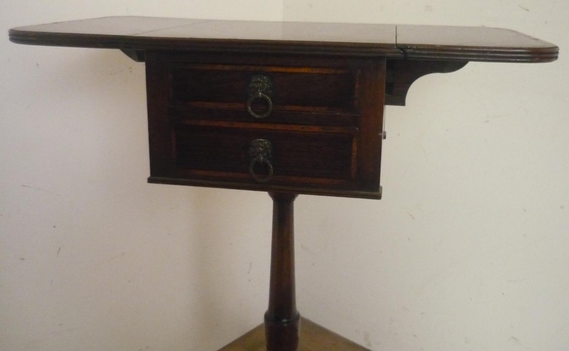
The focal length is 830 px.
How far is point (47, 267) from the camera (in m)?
1.593
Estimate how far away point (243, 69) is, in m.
1.234
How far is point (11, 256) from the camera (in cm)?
154.1
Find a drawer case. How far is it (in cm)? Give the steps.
Position in the image: (267, 123)
Endpoints: (149, 114), (381, 129)
Size in the image = √((381 - 149)² + (129 - 114)²) = 232 px
Real size ≈ 35.1 cm
Distance = focal length · real size / size in the image = 830 · 35.1 / 232 = 125.6 cm
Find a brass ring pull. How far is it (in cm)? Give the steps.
Position in the image: (260, 157)
Endpoints: (260, 139), (260, 182)
Size in the image = 182 - 139 = 43 px
Real size ≈ 6.5 cm
Distance = focal length · real size / size in the image = 830 · 6.5 / 43 = 125.5 cm
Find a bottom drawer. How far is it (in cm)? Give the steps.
Position in the image: (264, 153)
Endpoints: (172, 150), (357, 157)
Size in the image = √((357 - 172)² + (157 - 150)²) = 185 px
Real size ≈ 28.1 cm
Distance = focal length · real size / size in the image = 830 · 28.1 / 185 = 126.1 cm
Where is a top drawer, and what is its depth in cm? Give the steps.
Position in the image: (264, 88)
Endpoints: (170, 85), (358, 93)
Size in the image = √((358 - 170)² + (93 - 85)²) = 188 px
Real size ≈ 28.0 cm
Distance = focal length · real size / size in the image = 830 · 28.0 / 188 = 123.6 cm
